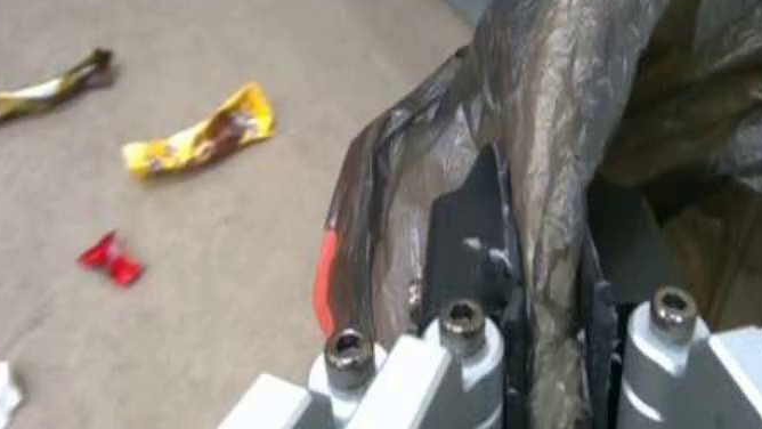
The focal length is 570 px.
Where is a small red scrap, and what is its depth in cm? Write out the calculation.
Position in the image: (112, 256)
Edges: (94, 245), (129, 285)
Apparent size = √((129 − 94)² + (285 − 245)²) = 53 px
Actual size ≈ 6.3 cm
Distance from the camera = focal length × actual size / apparent size = 570 × 6.3 / 53 = 67.8 cm
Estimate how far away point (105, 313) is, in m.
0.64
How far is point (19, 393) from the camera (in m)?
0.58
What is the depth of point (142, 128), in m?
0.80
